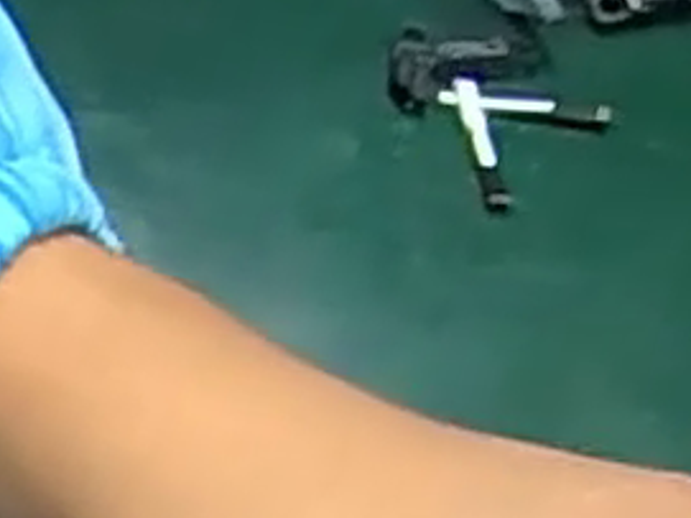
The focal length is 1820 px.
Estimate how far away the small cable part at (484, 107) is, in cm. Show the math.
Opposite edges: (388, 55), (512, 197)
Actual span ≈ 3.1 cm
Span in the image = √((512 - 388)² + (197 - 55)²) = 189 px
Distance from the camera = focal length × actual span / span in the image = 1820 × 3.1 / 189 = 29.9 cm
